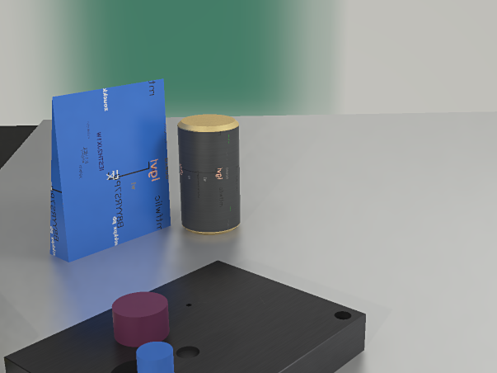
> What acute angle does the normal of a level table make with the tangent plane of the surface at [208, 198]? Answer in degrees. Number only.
0
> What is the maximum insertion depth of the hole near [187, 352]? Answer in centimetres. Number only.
0.3
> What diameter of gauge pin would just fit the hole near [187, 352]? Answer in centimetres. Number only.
1.6
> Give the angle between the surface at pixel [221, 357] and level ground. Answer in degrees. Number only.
0
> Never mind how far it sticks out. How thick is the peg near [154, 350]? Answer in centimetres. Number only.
2.1
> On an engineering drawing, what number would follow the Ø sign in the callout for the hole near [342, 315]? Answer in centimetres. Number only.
1.3
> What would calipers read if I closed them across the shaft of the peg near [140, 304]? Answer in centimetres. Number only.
3.9
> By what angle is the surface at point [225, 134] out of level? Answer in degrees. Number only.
90
